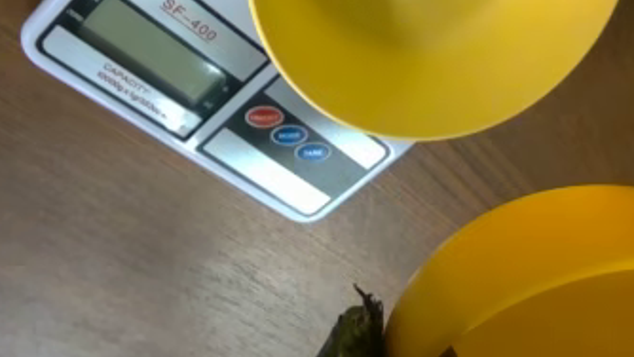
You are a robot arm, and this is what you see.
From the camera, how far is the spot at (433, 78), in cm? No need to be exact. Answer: about 22cm
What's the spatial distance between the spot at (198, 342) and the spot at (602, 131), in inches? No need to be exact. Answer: about 10in
